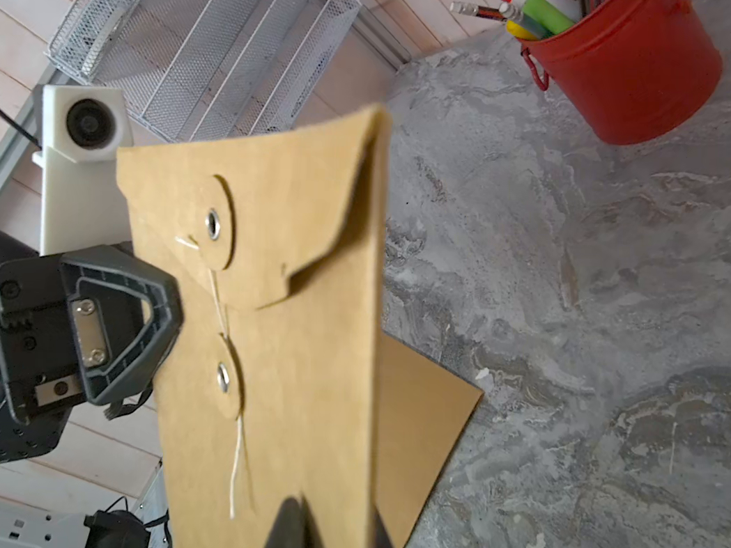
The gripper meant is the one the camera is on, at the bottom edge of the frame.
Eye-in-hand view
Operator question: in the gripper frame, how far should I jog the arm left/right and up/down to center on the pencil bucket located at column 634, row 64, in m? Right by 0.204 metres, up by 0.056 metres
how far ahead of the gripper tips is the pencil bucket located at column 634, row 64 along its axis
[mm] Roughly 278 millimetres
